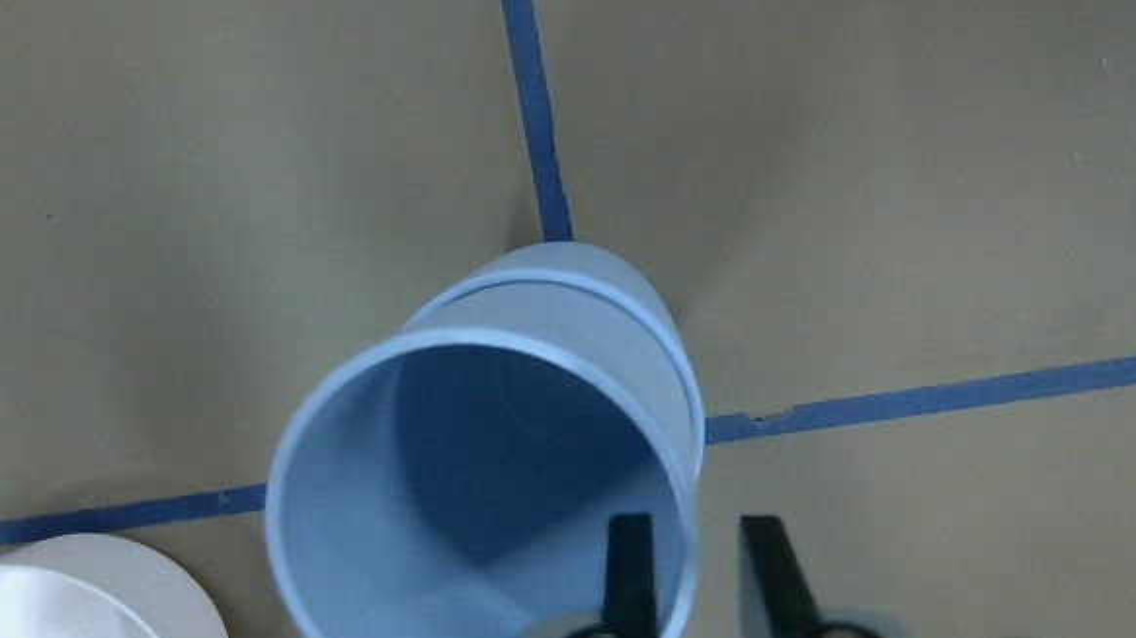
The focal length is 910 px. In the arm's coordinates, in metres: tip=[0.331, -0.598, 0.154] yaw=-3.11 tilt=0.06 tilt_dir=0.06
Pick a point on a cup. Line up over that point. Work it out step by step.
Cup: pixel (453, 475)
Spot straight below the gripper: (695, 572)
Gap right in the image ≈ -0.059 m
Gap up in the image ≈ -0.006 m (measured parallel to the ground, though from here the point appears above the landing spot)
Image right, in the arm's axes = (cos(yaw), sin(yaw)) = (cos(-3.11), sin(-3.11)) = (-1.000, -0.032)
Image up, in the arm's axes = (-sin(yaw), cos(yaw)) = (0.032, -1.000)
Move = gap right × image right + gap up × image up = -0.059 × (-1.000, -0.032) + (-0.006) × (0.032, -1.000) = (0.059, 0.008) m
Target = tip + move = (0.331, -0.598) + (0.059, 0.008) = (0.390, -0.590) m
Distance to move = √(0.059² + 0.008²) = 0.060 m
Already lined up (within 0.02 m)? 0.060 ≥ 0.02, so no
